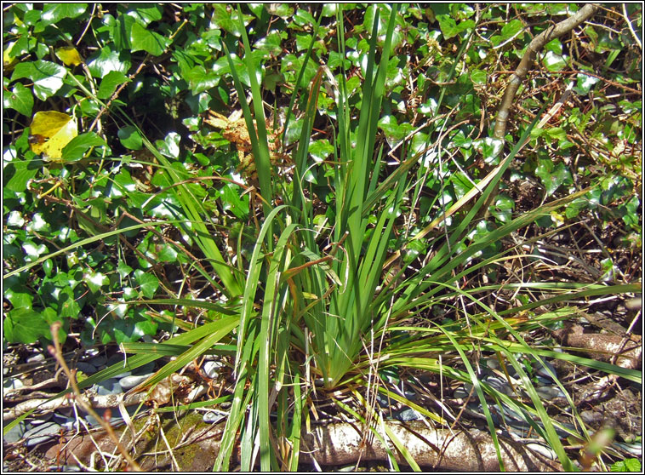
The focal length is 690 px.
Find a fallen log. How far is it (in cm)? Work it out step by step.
Location: (327, 450)
Edges: (50, 446), (561, 467)
Size in pixels = √((561 − 50)² + (467 − 446)²) = 511 px
Physical size ≈ 66.3 cm
Depth = focal length × physical size / size in pixels = 690 × 66.3 / 511 = 89.5 cm
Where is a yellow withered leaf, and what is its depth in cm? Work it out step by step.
Location: (51, 133)
Edges: (37, 152), (66, 114)
Size in pixels = √((66 − 37)² + (152 − 114)²) = 48 px
Physical size ≈ 7.1 cm
Depth = focal length × physical size / size in pixels = 690 × 7.1 / 48 = 102.1 cm
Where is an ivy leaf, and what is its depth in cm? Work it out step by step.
Location: (41, 77)
Edges: (14, 69), (62, 82)
Size in pixels = √((62 − 14)² + (82 − 69)²) = 50 px
Physical size ≈ 7.2 cm
Depth = focal length × physical size / size in pixels = 690 × 7.2 / 50 = 99.4 cm
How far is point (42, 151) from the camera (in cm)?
100.1
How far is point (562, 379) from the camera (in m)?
1.009
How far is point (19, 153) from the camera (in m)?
1.012
